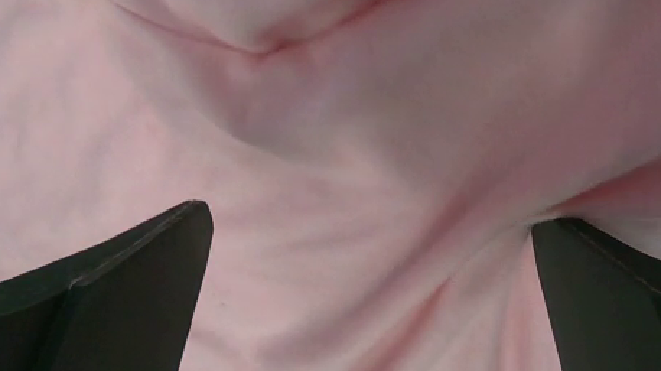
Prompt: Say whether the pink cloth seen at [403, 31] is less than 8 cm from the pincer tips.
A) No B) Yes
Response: B) Yes

